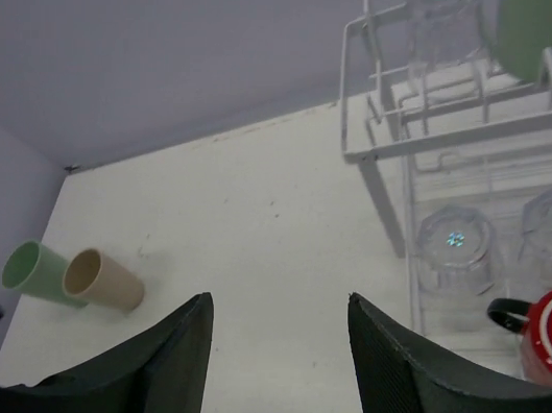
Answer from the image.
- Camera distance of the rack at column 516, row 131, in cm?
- Approximately 25.7 centimeters.
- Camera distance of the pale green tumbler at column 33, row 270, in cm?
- Approximately 61.3 centimeters.
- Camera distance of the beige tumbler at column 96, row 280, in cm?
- Approximately 58.1 centimeters.
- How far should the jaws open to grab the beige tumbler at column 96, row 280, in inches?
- Approximately 2.8 inches.
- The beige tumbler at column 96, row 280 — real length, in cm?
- Approximately 11.8 centimeters.
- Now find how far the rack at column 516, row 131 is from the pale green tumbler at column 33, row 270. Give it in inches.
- Approximately 25.2 inches.
